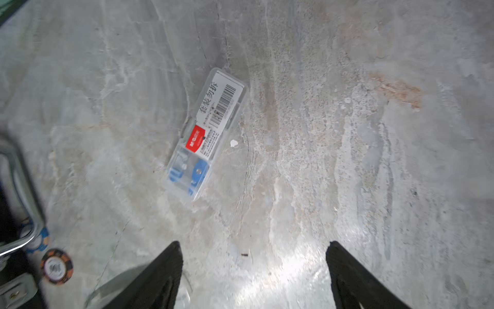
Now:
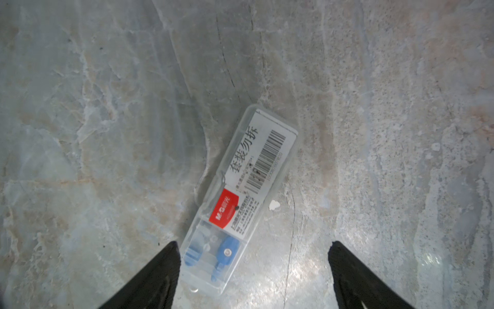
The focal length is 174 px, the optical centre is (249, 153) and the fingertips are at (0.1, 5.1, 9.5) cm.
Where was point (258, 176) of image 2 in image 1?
[218, 116]
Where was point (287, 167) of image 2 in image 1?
[241, 113]
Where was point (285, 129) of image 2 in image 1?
[235, 83]
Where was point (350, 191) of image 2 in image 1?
[287, 133]
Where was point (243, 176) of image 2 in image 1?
[208, 116]
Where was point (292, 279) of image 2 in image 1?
[247, 198]
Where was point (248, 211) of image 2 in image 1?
[211, 140]
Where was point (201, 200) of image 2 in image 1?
[181, 137]
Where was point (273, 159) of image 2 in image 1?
[228, 104]
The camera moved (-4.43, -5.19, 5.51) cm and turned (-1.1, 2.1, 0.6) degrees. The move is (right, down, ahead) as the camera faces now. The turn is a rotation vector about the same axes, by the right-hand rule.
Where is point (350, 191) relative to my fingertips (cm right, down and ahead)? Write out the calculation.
Same point in image 1: (287, 133)
Lens distortion: small
With the camera's turn undone = (287, 133) rotated by (1.1, -2.1, -0.6) degrees = (280, 129)
Disparity in x = 280 - 350 = -70 px
Pixels from centre = 280 - 249 = 31 px
Depth = (focal length × move right - pixels from centre × move ahead) / disparity = (174 × (-4.43) - 31 × 5.51) / (-70) = (-770.82 - 170.81) / (-70) = -941.63 / (-70) = 13.5 cm
Right of the camera ≈ 7.8 cm
Down from the camera ≈ 2.8 cm
From the fingertips = (right, down, depth) - fingertips = (7.8, 2.8, 13.5) - (0.1, 5.1, 9.5) = (7.7, -2.3, 4.0) cm
Between the fingers? no
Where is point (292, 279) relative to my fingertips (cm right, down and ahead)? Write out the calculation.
Same point in image 1: (247, 198)
Lens distortion: small
With the camera's turn undone = (247, 198) rotated by (1.1, -2.1, -0.6) degrees = (241, 195)
Disparity in y = 195 - 279 = -84 px
Pixels from centre = 195 - 153 = 42 px
Depth = (focal length × move down - pixels from centre × move ahead) / disparity = (174 × (-5.19) - 42 × 5.51) / (-84) = (-903.06 - 231.42) / (-84) = -1134.48 / (-84) = 13.5 cm
Right of the camera ≈ 3.3 cm
Down from the camera ≈ 9.2 cm
From the fingertips = (right, down, depth) - fingertips = (3.3, 9.2, 13.5) - (0.1, 5.1, 9.5) = (3.2, 4.1, 4.0) cm
Between the fingers? no
